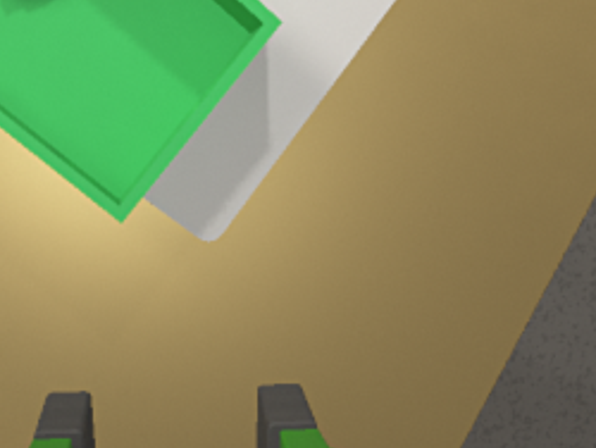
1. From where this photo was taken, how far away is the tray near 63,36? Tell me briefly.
Roughly 42.2 cm.
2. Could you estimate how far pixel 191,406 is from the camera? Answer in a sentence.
It's about 46.9 cm away.
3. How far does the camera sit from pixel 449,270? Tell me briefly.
Approximately 49.7 cm.
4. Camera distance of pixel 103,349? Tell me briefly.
45.1 cm or so.
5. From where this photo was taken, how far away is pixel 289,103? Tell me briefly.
Looks like 46.0 cm.
